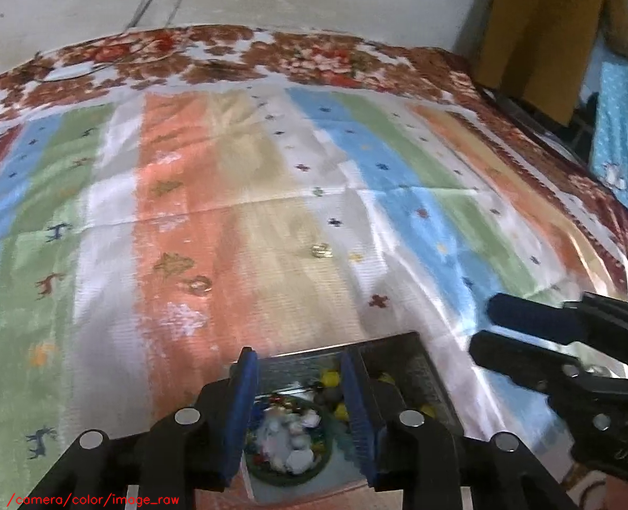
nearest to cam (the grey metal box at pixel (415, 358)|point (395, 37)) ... The grey metal box at pixel (415, 358)
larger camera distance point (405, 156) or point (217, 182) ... Point (405, 156)
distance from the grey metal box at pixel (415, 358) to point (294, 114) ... 51 centimeters
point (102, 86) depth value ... 58 centimeters
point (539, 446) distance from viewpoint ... 23 centimeters
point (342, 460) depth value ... 21 centimeters
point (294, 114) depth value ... 59 centimeters
